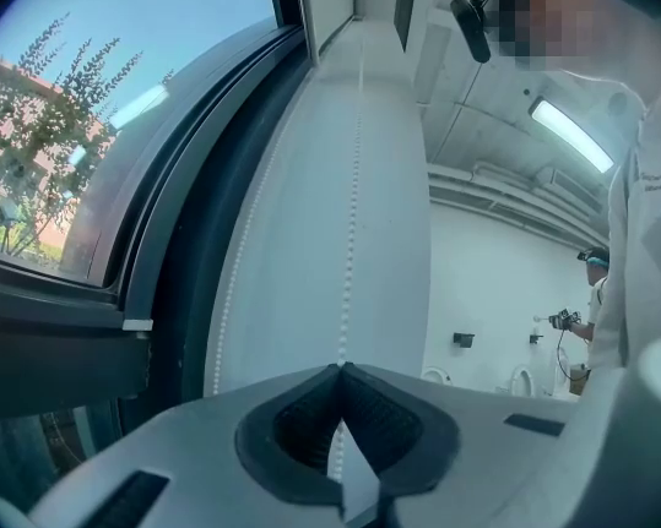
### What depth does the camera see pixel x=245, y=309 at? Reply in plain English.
It's roughly 18.2cm from the lens.

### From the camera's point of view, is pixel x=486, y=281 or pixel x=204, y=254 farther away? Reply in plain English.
Pixel x=486, y=281 lies farther out.

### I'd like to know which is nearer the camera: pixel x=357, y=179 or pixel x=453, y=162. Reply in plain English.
The closer one is pixel x=357, y=179.

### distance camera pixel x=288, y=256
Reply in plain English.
It's 19.5cm away.

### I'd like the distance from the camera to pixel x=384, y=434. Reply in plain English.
Close to 6.4cm.

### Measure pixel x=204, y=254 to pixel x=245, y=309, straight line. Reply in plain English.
Looks like 7.2cm.

